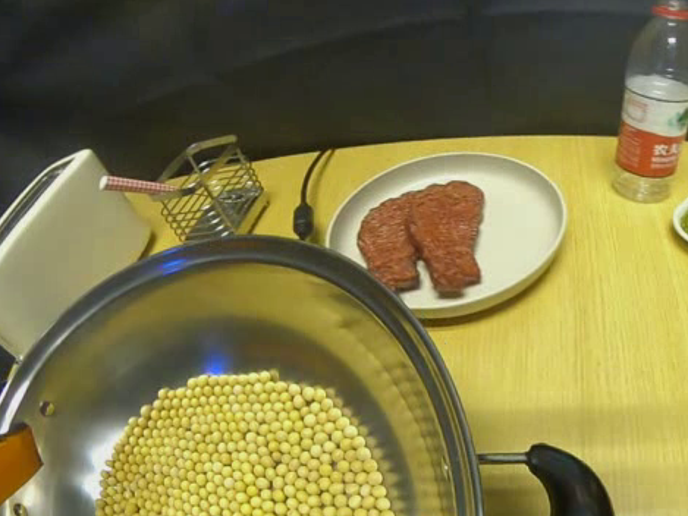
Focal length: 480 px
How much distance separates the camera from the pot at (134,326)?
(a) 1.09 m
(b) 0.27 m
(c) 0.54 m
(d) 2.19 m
(b) 0.27 m
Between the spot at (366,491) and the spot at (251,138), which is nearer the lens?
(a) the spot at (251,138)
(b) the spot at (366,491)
(b) the spot at (366,491)
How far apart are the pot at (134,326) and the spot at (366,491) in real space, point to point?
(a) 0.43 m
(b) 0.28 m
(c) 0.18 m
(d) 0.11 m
(c) 0.18 m
